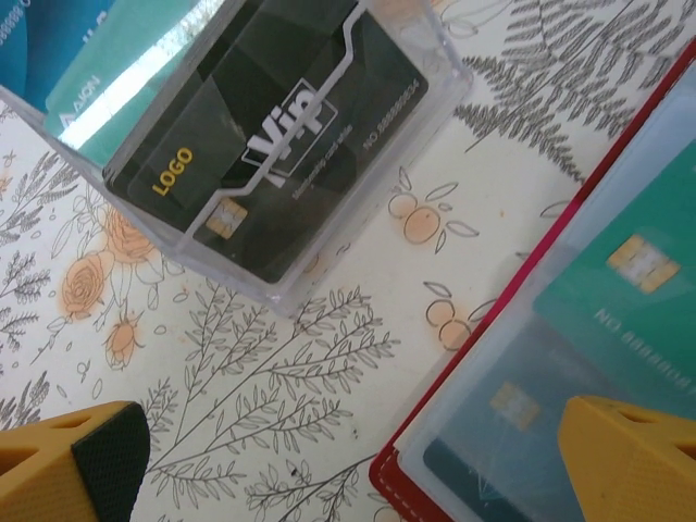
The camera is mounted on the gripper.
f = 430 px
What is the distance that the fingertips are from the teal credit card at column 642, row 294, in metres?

About 0.072 m

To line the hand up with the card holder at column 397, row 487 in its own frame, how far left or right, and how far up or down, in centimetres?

Right by 1.4 cm / down by 4.3 cm

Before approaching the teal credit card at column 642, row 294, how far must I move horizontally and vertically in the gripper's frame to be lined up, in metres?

Right by 0.066 m / up by 0.023 m

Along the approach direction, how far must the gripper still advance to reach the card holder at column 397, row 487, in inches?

About 0.6 in

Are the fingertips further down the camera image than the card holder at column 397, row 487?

No

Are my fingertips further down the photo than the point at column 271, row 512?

No

